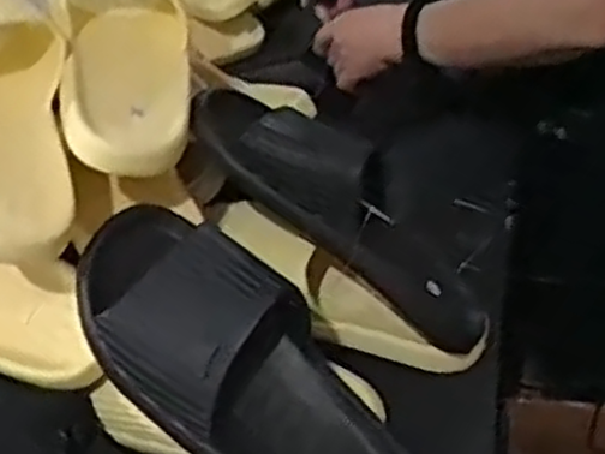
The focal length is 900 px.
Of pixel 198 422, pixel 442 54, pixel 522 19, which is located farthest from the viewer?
pixel 442 54

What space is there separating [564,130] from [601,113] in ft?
0.154

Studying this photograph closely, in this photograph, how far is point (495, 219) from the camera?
895 mm

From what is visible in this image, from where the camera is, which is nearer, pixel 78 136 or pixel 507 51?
pixel 78 136

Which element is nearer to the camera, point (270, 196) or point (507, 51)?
point (270, 196)

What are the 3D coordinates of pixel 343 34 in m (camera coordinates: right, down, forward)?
(0.044, -0.205, 0.956)

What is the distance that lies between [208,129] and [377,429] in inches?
9.16

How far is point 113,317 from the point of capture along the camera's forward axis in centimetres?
54.8

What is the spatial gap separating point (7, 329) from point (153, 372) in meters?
0.136

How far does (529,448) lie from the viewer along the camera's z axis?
3.721ft

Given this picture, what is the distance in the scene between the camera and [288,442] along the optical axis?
56.1cm

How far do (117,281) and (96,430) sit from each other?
0.442ft

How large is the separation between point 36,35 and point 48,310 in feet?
0.607

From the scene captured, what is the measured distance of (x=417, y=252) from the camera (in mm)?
673

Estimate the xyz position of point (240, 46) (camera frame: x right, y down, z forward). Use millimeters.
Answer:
(-91, -266, 1327)

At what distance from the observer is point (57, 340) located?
60.9 centimetres

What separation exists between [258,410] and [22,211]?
0.190m

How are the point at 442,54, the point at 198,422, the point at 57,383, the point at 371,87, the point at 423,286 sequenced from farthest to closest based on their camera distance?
the point at 371,87 > the point at 442,54 > the point at 423,286 > the point at 57,383 > the point at 198,422

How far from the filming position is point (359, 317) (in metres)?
0.700

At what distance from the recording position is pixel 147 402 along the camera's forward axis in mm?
550

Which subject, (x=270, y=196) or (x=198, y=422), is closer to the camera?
(x=198, y=422)

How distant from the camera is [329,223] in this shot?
2.083 ft

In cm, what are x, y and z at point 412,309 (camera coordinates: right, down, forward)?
(8.2, 6.2, 67.3)
